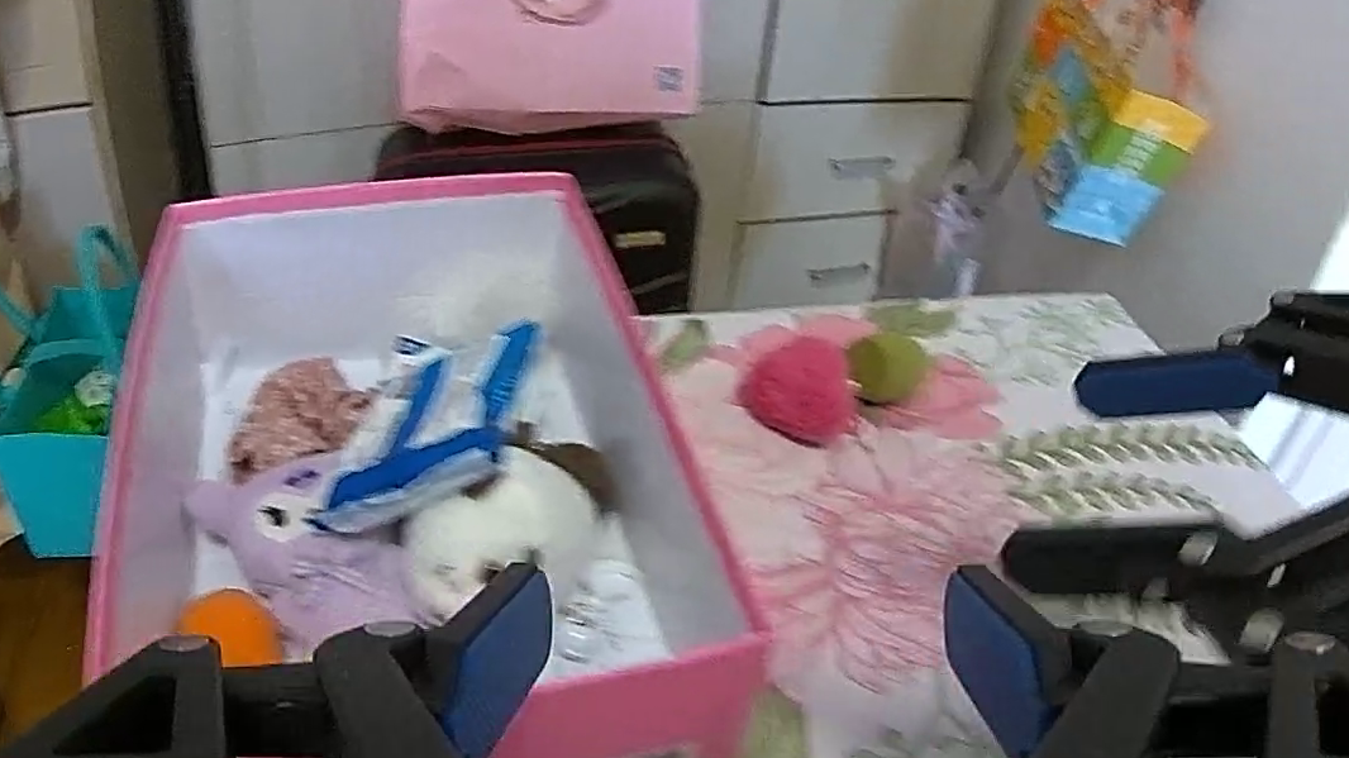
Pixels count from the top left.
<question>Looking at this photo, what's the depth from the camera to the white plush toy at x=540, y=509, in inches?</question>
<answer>Somewhere near 13.6 in.</answer>
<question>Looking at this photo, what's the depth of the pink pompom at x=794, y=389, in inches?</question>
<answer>Somewhere near 19.0 in.</answer>
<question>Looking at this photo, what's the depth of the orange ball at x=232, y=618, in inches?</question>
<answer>Somewhere near 12.2 in.</answer>
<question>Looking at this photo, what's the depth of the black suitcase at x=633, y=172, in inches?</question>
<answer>Somewhere near 38.2 in.</answer>
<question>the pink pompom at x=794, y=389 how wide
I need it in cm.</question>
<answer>Around 5.7 cm across.</answer>
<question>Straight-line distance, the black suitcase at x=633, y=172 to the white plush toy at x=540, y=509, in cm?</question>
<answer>Around 67.5 cm.</answer>
